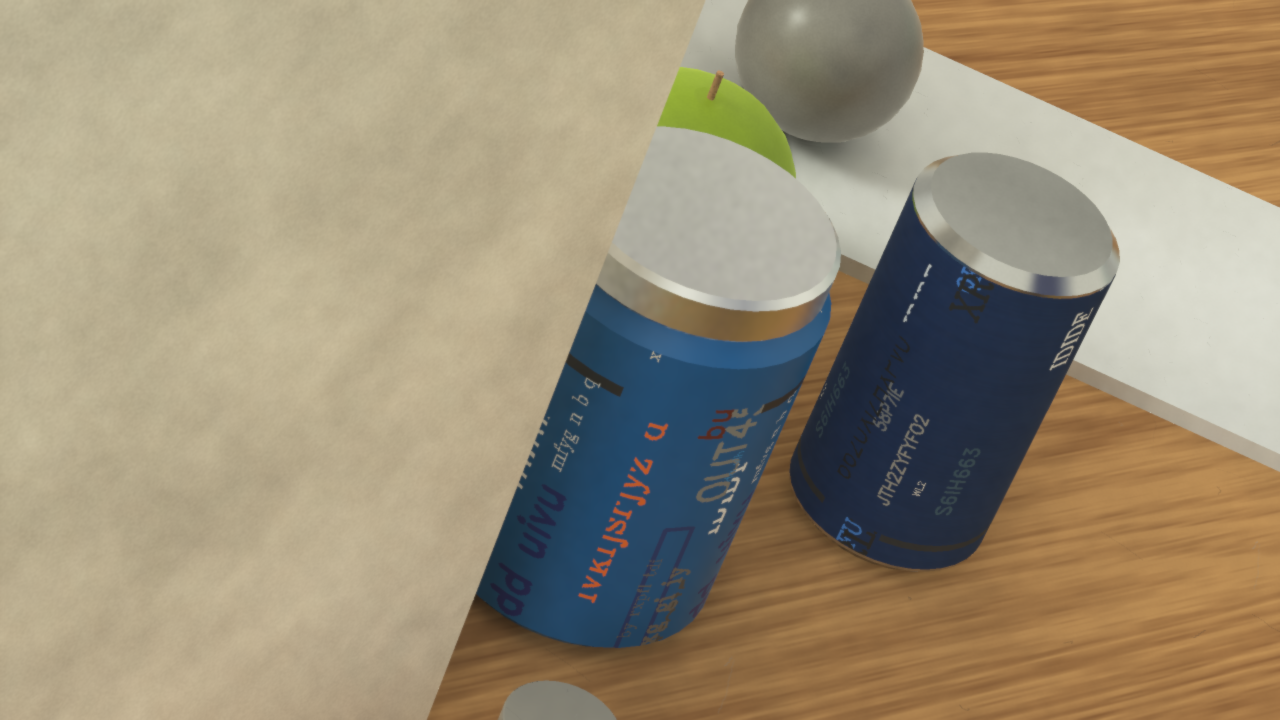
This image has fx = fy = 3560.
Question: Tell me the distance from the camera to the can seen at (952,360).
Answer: Roughly 105.8 centimeters from the viewpoint.

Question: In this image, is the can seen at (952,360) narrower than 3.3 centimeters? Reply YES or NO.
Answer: NO

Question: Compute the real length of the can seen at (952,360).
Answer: It comes to about 13.3 centimeters.

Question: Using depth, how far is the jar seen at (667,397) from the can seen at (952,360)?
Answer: That's roughly 11.9 centimeters.

